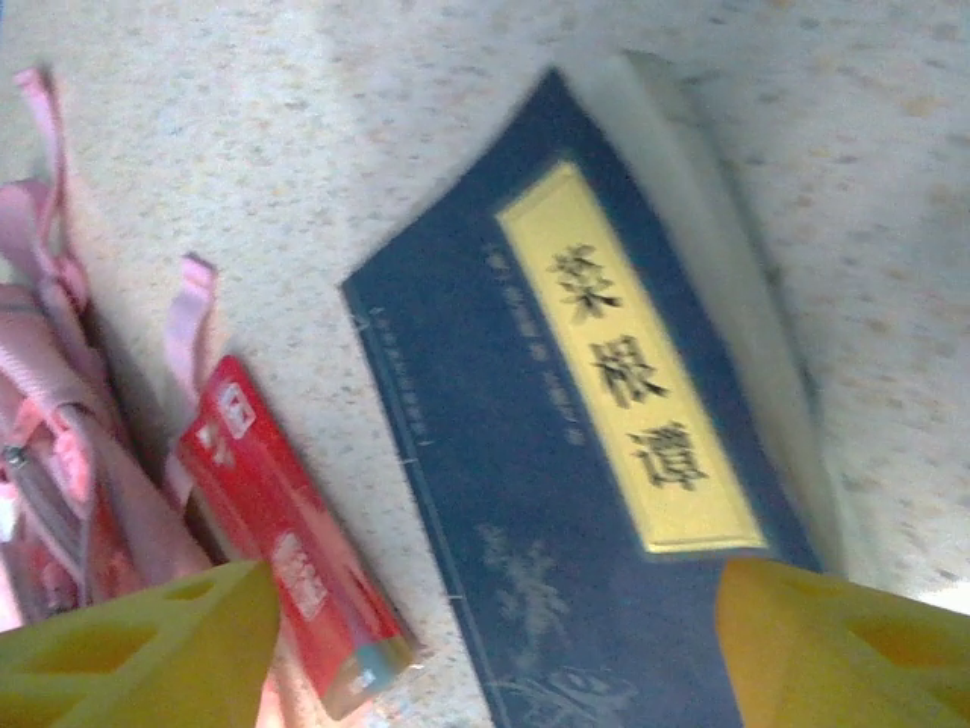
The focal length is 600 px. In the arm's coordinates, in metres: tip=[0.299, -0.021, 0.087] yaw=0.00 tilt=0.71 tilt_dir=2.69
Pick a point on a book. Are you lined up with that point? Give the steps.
Book: at (581, 357)
Going straight down, the gripper lands at: (650, 482)
Gap right in the picture ≈ -0.017 m
Gap up in the picture ≈ 0.029 m
Picture right, in the arm's axes = (cos(yaw), sin(yaw)) = (cos(0.00), sin(0.00)) = (1.000, 0.000)
Picture up, in the arm's axes = (-sin(yaw), cos(yaw)) = (0.000, 1.000)
Move = gap right * picture right + gap up * picture up = -0.017 * (1.000, 0.000) + 0.029 * (0.000, 1.000) = (-0.017, 0.029) m
New position = tip + move = (0.299, -0.021) + (-0.017, 0.029) = (0.282, 0.008) m
Length of the move = sqrt((-0.017)^2 + 0.029^2) = 0.034 m
Lined up (within 0.02 m)? 0.034 >= 0.02, so no
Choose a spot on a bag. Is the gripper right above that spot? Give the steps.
Bag: at (93, 534)
Going straight down, the gripper lands at: (650, 482)
Gap right in the picture ≈ -0.260 m
Gap up in the picture ≈ -0.073 m
Picture right, in the arm's axes = (cos(yaw), sin(yaw)) = (cos(0.00), sin(0.00)) = (1.000, 0.000)
Picture up, in the arm's axes = (-sin(yaw), cos(yaw)) = (0.000, 1.000)
Move = gap right * picture right + gap up * picture up = -0.260 * (1.000, 0.000) + (-0.073) * (0.000, 1.000) = (-0.260, -0.073) m
New position = tip + move = (0.299, -0.021) + (-0.260, -0.073) = (0.039, -0.094) m
Length of the move = sqrt((-0.260)^2 + (-0.073)^2) = 0.270 m
Lined up (within 0.02 m)? 0.270 >= 0.02, so no
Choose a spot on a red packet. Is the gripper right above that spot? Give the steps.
Red packet: at (264, 501)
Going straight down, the gripper lands at: (650, 482)
Gap right in the picture ≈ -0.188 m
Gap up in the picture ≈ -0.054 m
Picture right, in the arm's axes = (cos(yaw), sin(yaw)) = (cos(0.00), sin(0.00)) = (1.000, 0.000)
Picture up, in the arm's axes = (-sin(yaw), cos(yaw)) = (0.000, 1.000)
Move = gap right * picture right + gap up * picture up = -0.188 * (1.000, 0.000) + (-0.054) * (0.000, 1.000) = (-0.188, -0.054) m
New position = tip + move = (0.299, -0.021) + (-0.188, -0.054) = (0.111, -0.075) m
Length of the move = sqrt((-0.188)^2 + (-0.054)^2) = 0.196 m
Lined up (within 0.02 m)? 0.196 >= 0.02, so no
